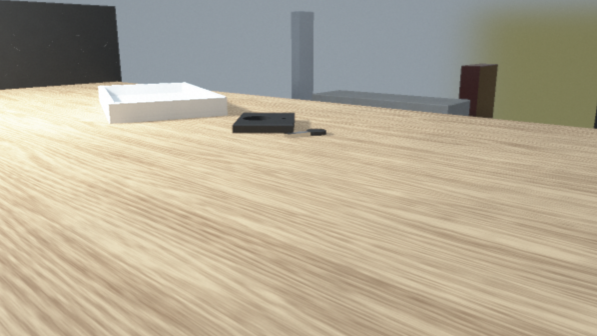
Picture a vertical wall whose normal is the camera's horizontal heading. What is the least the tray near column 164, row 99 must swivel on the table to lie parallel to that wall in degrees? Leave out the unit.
64
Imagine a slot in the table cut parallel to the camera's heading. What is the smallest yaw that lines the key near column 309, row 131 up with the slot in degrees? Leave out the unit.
72
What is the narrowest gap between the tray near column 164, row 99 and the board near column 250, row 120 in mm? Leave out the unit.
43
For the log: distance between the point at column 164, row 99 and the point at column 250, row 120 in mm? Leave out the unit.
244
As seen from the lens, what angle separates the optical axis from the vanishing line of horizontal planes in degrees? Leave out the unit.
16
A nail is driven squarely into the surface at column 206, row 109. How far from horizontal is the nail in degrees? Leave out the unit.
0
